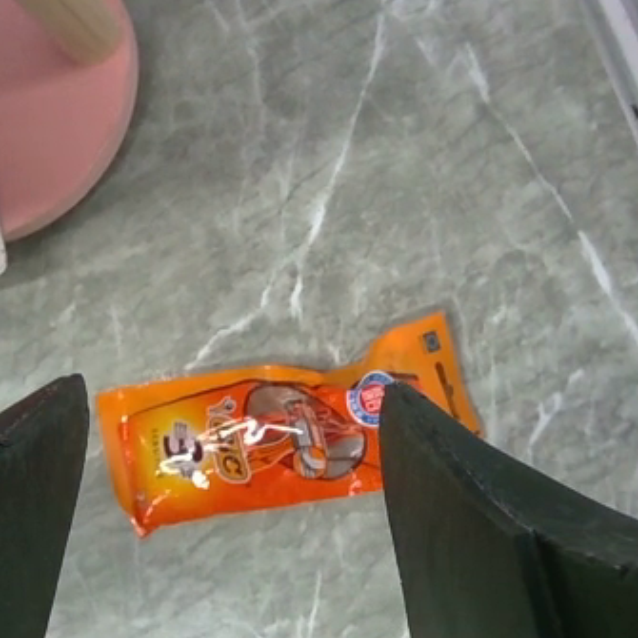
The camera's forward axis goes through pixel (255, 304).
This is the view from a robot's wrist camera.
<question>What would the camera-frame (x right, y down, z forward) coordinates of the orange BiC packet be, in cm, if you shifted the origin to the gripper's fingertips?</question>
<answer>(1.0, 4.3, 20.1)</answer>
